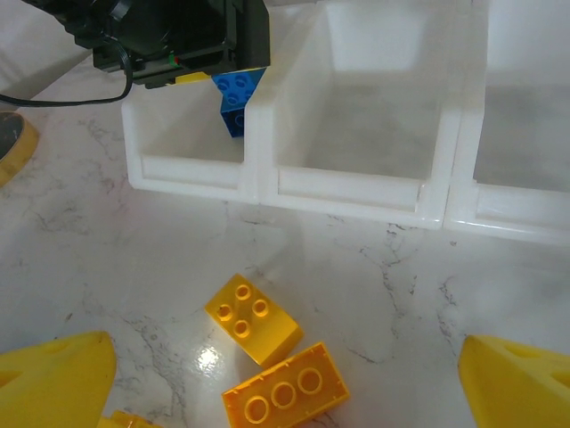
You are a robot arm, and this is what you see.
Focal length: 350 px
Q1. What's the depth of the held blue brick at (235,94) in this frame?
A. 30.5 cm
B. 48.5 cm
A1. A

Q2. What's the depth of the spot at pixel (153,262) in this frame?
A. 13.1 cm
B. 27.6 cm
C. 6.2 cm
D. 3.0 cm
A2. B

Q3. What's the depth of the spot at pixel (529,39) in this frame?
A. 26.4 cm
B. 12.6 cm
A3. A

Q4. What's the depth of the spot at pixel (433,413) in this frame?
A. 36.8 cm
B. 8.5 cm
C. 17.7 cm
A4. C

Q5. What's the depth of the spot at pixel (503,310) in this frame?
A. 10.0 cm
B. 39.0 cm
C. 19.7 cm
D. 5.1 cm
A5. C

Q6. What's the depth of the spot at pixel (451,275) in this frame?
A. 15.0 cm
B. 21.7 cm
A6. B

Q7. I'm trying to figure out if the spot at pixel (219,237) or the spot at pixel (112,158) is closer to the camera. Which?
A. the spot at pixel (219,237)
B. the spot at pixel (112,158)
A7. A

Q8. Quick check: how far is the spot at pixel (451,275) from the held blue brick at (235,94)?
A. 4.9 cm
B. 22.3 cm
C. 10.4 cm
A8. B

